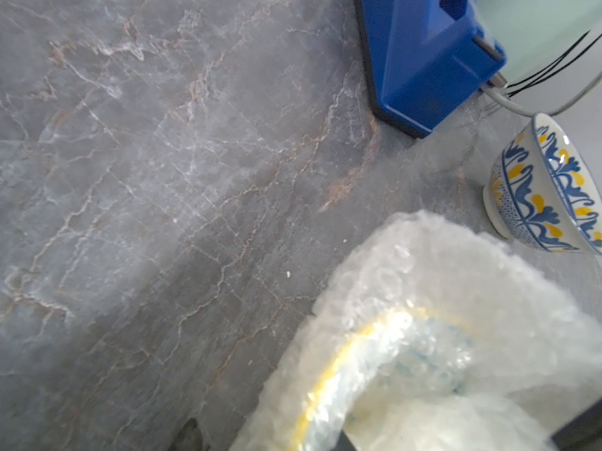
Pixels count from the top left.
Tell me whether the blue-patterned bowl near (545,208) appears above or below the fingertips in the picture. above
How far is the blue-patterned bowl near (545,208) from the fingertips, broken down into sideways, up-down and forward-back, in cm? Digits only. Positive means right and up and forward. (21.3, 2.4, 14.8)
